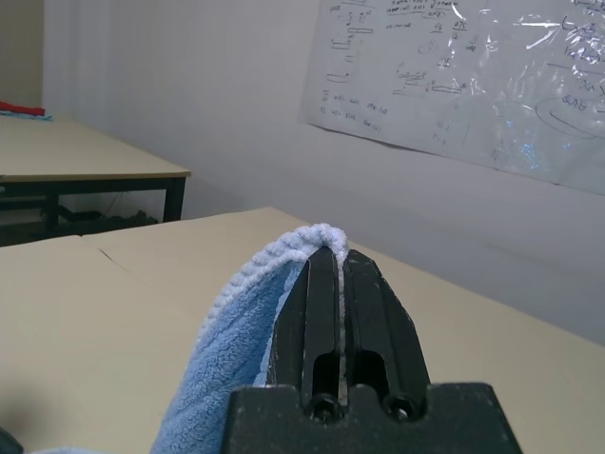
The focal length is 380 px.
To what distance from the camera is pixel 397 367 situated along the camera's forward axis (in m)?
0.074

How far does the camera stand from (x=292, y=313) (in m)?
0.092

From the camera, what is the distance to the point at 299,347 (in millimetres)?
81

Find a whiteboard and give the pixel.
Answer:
(474,79)

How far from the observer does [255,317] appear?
13.1 cm

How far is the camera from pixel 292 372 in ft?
0.247

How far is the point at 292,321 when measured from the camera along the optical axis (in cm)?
9.0

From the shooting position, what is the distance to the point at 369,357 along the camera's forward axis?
3.07 inches

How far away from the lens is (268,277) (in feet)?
0.422
